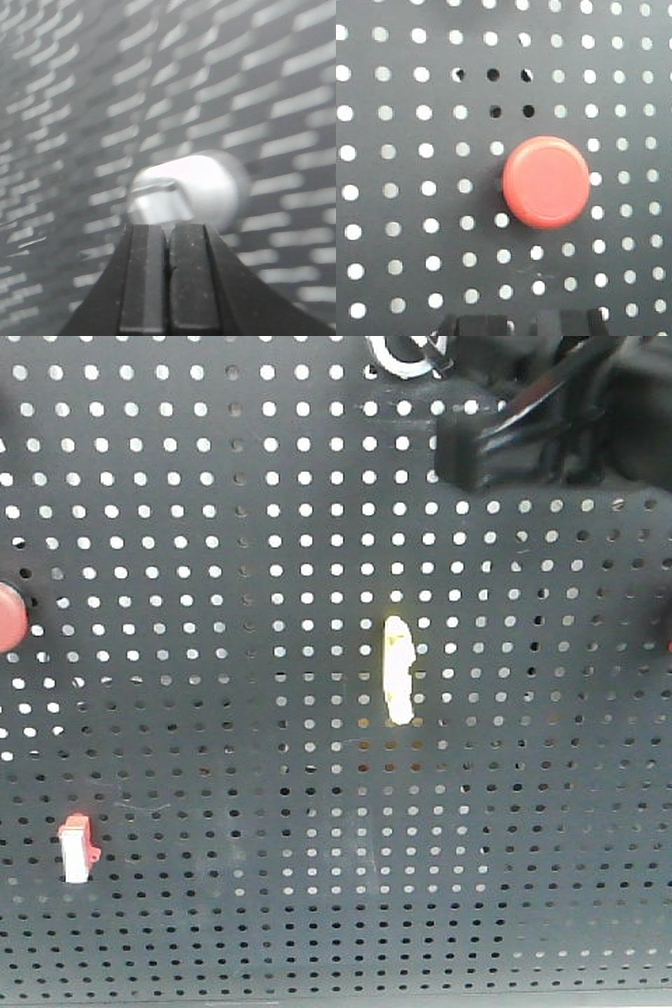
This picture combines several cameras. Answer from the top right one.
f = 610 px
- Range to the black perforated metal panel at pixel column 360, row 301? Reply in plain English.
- Somewhere near 24.8 centimetres.
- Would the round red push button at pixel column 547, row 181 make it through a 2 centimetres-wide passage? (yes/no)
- no
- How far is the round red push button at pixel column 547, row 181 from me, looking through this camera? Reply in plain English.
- Somewhere near 25.1 centimetres.
